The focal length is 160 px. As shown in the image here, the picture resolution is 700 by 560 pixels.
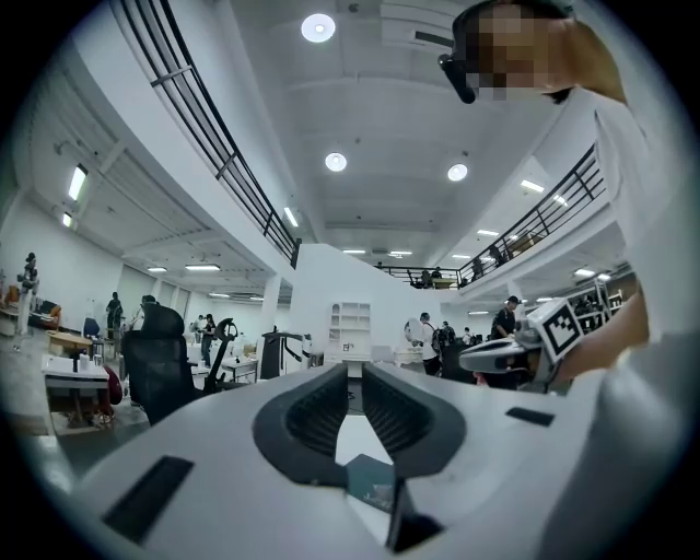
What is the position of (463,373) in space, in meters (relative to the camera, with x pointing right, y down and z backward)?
(1.456, 1.215, -1.735)

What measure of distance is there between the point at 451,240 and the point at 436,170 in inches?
135.56

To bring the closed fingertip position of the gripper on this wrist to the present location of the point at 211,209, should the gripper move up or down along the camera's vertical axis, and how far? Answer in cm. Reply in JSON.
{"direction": "up", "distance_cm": 97.1}

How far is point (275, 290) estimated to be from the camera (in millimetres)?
3472

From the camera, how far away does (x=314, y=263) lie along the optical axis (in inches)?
179.24

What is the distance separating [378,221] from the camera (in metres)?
6.849

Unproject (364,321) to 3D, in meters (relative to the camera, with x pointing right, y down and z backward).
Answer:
(0.328, 0.990, -3.925)

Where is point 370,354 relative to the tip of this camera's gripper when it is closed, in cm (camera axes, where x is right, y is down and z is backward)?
(43.4, 168.6, -352.1)

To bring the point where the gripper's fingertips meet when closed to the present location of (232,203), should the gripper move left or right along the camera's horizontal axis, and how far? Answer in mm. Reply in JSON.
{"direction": "left", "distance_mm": 1755}

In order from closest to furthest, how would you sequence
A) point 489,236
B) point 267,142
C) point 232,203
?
1. point 232,203
2. point 267,142
3. point 489,236

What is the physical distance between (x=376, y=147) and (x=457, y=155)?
7.812 ft

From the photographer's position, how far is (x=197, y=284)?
5.280 m

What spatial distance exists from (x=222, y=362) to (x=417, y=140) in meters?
6.582

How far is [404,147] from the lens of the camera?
3.766 metres

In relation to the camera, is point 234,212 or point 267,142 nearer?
point 234,212

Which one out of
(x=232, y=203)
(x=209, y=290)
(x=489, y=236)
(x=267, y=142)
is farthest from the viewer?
(x=489, y=236)

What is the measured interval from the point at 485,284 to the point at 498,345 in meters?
5.747

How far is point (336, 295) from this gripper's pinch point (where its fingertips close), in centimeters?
410.3

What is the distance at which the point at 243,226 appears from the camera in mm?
2318

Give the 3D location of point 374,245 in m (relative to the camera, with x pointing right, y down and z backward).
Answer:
(1.240, -1.854, -8.583)

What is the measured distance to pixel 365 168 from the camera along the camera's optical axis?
15.020 feet

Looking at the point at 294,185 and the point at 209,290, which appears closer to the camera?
the point at 294,185

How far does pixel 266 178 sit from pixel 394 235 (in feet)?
19.761

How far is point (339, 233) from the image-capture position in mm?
7821

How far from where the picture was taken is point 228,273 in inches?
162.31

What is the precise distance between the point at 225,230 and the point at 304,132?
3.645 metres

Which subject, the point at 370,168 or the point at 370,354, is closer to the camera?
the point at 370,354
